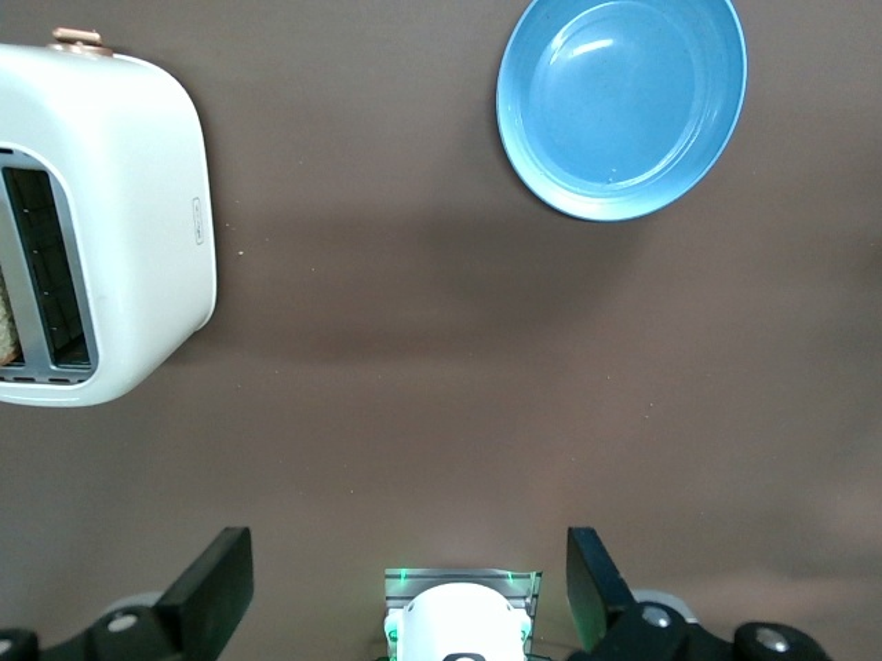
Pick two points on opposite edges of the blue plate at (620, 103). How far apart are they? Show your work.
True span ≈ 19.6 cm
Edges: (496, 110), (740, 110)
Span in the image = 740 − 496 = 244 px
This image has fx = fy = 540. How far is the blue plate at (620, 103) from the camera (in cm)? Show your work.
Distance from the camera = focal length × true span ÷ span in the image = 540 × 19.6 ÷ 244 = 43.4 cm
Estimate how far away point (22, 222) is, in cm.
32.0
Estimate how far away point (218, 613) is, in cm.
12.8
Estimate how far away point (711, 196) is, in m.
0.48
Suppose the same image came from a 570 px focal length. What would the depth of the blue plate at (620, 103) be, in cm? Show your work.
Distance from the camera = focal length × true span ÷ span in the image = 570 × 19.6 ÷ 244 = 45.8 cm
